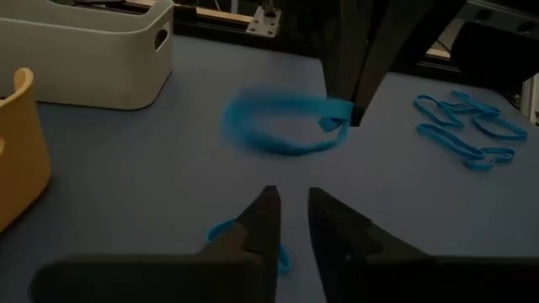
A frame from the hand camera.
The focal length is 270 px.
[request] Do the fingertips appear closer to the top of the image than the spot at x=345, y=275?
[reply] yes
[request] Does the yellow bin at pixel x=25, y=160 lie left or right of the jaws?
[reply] left
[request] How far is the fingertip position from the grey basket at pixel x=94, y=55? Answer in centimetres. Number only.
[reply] 23.1
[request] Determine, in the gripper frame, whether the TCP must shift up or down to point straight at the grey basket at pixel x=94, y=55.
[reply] up
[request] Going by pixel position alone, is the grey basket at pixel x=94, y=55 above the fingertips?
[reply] yes
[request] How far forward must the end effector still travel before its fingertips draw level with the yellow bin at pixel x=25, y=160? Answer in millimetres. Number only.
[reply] 54
